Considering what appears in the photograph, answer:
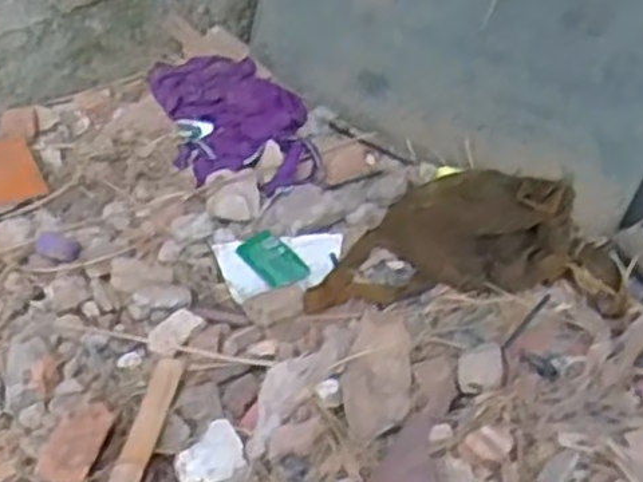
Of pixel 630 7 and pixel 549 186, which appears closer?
pixel 630 7

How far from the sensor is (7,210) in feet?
3.942

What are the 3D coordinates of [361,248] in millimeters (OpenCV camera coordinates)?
(50, 9, 1133)

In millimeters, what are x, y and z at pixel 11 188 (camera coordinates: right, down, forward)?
(-426, -73, 1226)

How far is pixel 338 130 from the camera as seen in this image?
136.6cm

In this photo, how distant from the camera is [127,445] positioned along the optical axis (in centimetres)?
91.7

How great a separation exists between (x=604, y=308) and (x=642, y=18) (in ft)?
1.111

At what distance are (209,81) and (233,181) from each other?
0.771 feet

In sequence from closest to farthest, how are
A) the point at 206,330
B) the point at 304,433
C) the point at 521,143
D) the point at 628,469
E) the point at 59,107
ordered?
1. the point at 628,469
2. the point at 304,433
3. the point at 206,330
4. the point at 521,143
5. the point at 59,107

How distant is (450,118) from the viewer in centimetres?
122.8

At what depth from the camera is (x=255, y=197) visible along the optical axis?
4.002 ft

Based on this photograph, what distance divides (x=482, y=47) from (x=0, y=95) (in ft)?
2.347

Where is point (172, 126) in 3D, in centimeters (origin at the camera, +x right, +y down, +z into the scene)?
(-22.5, -17.2, 134.1)

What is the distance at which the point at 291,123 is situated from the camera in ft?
4.317

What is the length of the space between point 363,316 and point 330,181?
28.1 cm

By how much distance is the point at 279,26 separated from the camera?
1.404 m

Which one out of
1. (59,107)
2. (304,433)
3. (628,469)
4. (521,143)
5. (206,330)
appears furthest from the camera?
(59,107)

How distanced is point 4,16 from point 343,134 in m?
0.525

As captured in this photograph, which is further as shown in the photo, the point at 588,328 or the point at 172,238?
the point at 172,238

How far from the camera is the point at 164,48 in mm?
1462

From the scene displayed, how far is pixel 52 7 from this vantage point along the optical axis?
52.60 inches

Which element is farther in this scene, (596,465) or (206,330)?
(206,330)

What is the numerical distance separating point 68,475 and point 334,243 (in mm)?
433
